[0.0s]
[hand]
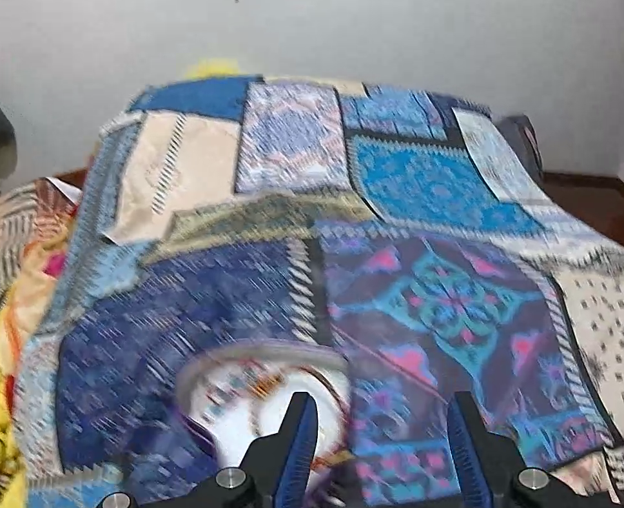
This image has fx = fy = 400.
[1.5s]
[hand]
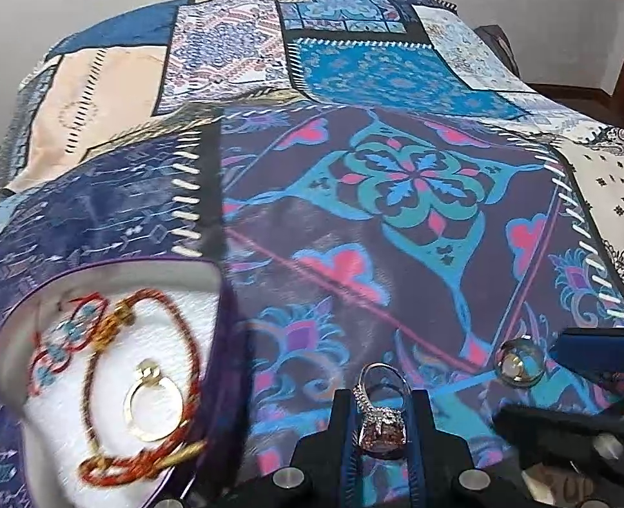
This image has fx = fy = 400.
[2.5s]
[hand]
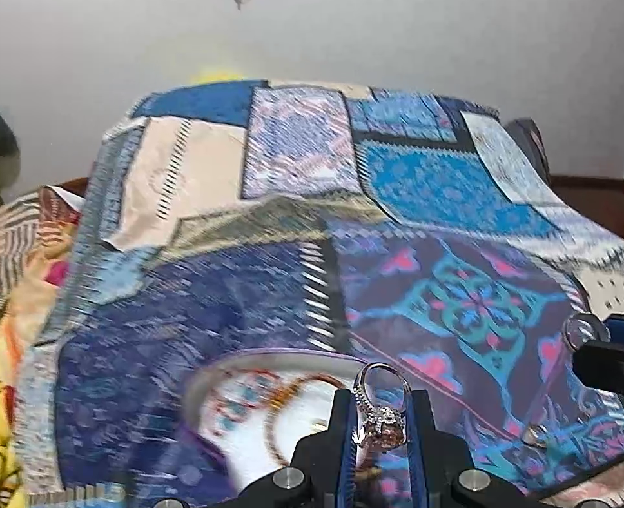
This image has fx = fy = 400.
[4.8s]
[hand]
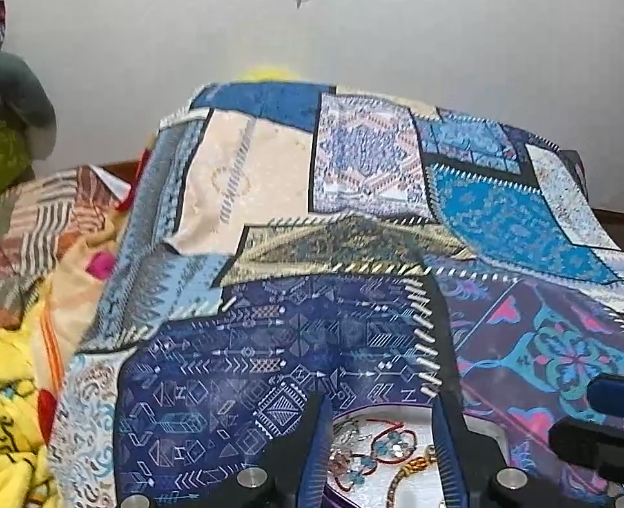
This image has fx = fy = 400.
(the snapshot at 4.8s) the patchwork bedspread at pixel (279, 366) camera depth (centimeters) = 22.2
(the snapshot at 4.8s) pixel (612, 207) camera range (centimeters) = 158.7
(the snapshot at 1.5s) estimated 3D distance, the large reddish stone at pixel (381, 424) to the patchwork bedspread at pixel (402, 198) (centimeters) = 10.1
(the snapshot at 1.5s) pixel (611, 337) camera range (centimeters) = 11.2
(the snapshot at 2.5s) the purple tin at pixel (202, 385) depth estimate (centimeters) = 19.1
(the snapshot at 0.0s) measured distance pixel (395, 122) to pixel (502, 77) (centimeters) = 106.0
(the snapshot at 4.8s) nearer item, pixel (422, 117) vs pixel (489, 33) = pixel (422, 117)
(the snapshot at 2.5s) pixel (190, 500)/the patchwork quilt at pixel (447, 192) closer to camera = pixel (190, 500)
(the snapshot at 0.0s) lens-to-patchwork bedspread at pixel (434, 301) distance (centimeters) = 27.4
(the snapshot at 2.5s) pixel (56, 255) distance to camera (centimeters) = 51.0
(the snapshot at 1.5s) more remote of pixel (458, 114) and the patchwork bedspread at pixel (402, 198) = pixel (458, 114)
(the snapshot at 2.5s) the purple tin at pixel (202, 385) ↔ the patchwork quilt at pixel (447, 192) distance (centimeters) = 47.3
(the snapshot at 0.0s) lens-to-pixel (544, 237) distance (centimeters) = 44.8
